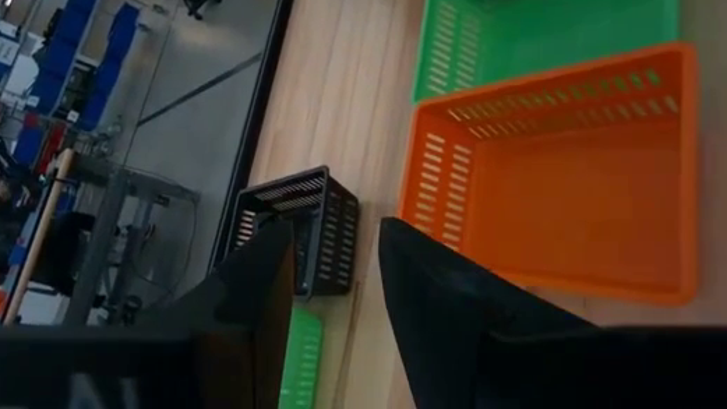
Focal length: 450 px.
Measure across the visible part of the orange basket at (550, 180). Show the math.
True size ≈ 15.5 cm
Opposite edges: (405, 173), (696, 173)
Size in the image = 696 - 405 = 291 px
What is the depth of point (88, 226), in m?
2.778
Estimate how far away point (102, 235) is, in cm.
265.4
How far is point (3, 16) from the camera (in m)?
3.689
